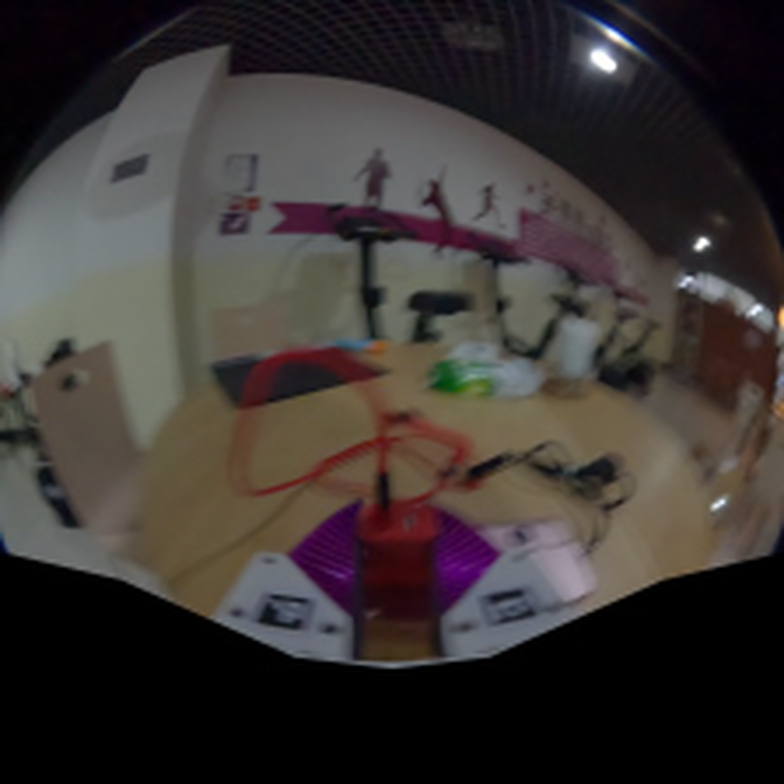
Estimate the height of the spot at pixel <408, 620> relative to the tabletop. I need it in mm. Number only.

27

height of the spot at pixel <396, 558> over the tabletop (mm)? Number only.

55

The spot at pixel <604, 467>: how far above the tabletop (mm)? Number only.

32

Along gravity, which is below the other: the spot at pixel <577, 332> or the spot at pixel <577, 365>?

spot at pixel <577, 365>

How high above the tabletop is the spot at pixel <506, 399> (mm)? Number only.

0

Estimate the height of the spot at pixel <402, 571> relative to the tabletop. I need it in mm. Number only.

45

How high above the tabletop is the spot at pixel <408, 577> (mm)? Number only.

41

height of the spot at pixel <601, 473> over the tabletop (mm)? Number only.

27

